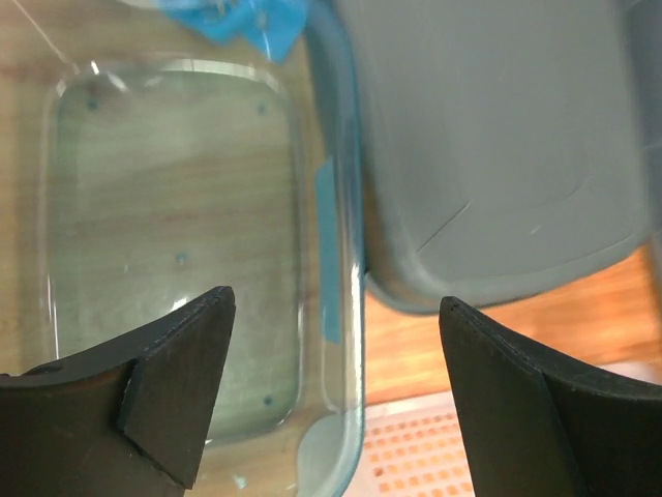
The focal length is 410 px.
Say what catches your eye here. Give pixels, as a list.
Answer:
- clear container (176, 238)

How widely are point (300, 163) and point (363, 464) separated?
256mm

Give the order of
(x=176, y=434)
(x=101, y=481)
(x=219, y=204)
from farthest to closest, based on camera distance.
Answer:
(x=219, y=204) > (x=176, y=434) > (x=101, y=481)

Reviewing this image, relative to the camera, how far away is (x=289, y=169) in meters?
0.330

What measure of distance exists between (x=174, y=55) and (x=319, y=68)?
0.385 feet

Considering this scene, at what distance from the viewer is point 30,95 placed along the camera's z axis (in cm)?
29.5

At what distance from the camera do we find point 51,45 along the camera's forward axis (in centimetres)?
29.7

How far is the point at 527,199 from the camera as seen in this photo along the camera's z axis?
0.974 ft

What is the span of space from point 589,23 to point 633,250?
0.178 m

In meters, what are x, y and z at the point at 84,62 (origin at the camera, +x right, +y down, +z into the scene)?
(-0.194, -0.145, 0.305)

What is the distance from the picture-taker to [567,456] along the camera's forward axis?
0.214ft

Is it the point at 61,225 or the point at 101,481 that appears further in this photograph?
the point at 61,225

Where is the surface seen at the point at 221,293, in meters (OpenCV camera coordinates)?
(-0.040, 0.014, 0.141)

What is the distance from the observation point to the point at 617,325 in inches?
14.90

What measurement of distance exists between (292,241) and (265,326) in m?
0.072

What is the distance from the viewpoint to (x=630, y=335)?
1.249ft

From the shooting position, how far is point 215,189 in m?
0.320

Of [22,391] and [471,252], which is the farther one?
[471,252]
